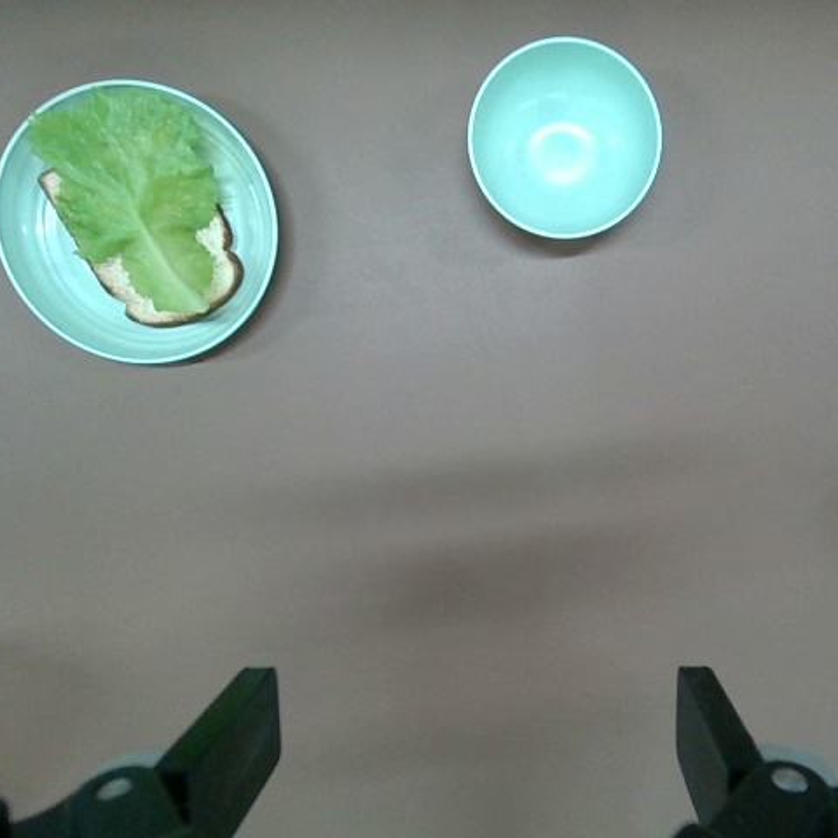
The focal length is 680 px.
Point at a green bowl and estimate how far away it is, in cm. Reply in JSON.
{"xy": [564, 117], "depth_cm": 50.3}
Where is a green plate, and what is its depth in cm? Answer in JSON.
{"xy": [53, 280], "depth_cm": 49.8}
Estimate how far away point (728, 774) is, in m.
0.11
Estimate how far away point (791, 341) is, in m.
0.55
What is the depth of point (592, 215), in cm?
50.6
